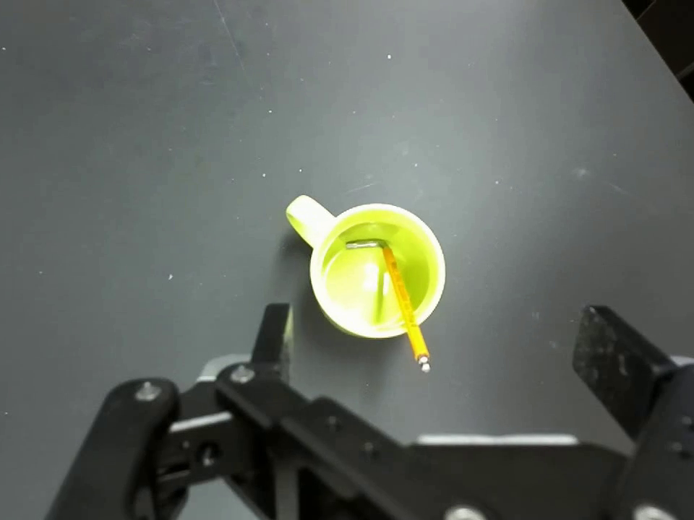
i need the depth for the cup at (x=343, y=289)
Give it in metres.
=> 0.429 metres.
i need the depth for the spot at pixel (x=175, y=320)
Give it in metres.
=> 0.425 metres.
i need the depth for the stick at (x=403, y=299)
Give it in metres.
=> 0.349 metres.
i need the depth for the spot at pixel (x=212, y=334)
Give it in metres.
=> 0.424 metres.
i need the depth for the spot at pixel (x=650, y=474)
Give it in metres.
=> 0.078 metres.
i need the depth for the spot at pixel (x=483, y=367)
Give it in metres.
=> 0.428 metres.
